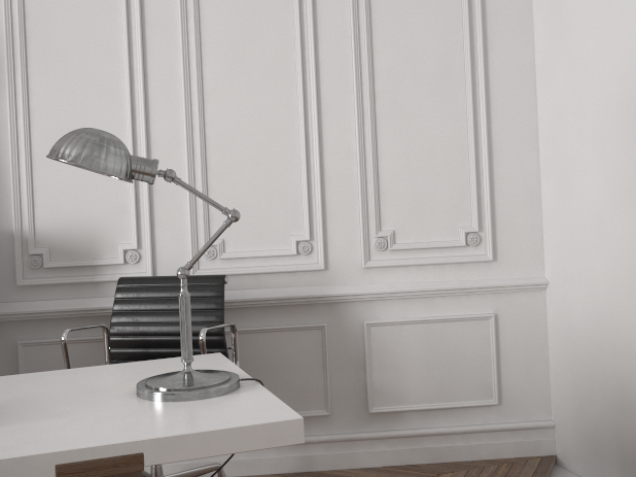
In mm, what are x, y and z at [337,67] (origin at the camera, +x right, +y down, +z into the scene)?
(85, -762, 4017)

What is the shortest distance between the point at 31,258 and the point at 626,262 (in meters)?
2.50

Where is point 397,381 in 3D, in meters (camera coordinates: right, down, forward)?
(0.36, 0.64, 4.10)

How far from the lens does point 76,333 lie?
4039 millimetres

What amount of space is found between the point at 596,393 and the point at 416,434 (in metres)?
0.81

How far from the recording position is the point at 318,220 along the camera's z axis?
13.3ft

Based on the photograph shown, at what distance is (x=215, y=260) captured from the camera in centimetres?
405

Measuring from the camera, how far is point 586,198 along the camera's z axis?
12.3ft

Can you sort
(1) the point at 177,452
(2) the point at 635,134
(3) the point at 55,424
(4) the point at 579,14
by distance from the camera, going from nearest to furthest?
(1) the point at 177,452, (3) the point at 55,424, (2) the point at 635,134, (4) the point at 579,14

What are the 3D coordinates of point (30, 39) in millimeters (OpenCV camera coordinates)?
(-1255, -868, 3954)

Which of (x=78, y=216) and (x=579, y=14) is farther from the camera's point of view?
(x=78, y=216)

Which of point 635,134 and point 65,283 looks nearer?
point 635,134

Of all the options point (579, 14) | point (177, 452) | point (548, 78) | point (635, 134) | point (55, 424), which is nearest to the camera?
point (177, 452)

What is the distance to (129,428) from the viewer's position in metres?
2.08

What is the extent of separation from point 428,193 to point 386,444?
3.72ft

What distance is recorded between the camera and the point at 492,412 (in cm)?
414

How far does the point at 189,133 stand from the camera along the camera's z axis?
400 centimetres

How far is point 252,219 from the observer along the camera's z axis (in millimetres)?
4044

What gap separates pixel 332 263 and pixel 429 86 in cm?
90

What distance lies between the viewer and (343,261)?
4.07m

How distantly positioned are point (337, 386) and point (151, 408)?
1.93 metres

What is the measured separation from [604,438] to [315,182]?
1621 millimetres

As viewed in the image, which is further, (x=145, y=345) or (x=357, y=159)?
(x=357, y=159)
